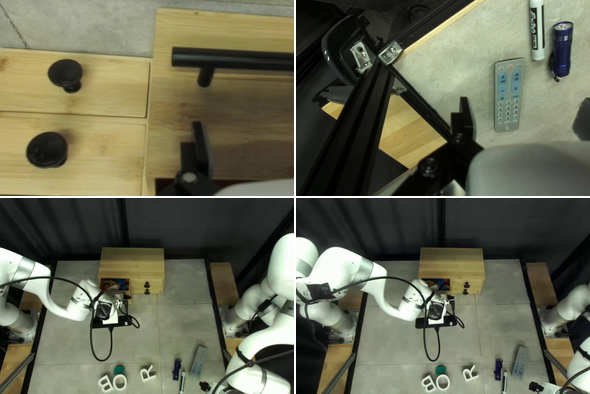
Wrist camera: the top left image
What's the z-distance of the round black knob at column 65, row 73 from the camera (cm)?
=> Looking through the camera, the round black knob at column 65, row 73 is about 22.8 cm away.
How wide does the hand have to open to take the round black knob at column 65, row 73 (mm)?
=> The true width of the round black knob at column 65, row 73 is 30 mm.
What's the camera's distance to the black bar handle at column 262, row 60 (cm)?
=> Along the camera's viewing axis, the black bar handle at column 262, row 60 is 15.3 cm out.
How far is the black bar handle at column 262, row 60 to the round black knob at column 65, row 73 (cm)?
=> In the real scene, the black bar handle at column 262, row 60 and the round black knob at column 65, row 73 are separated by 17.5 cm, point to point.
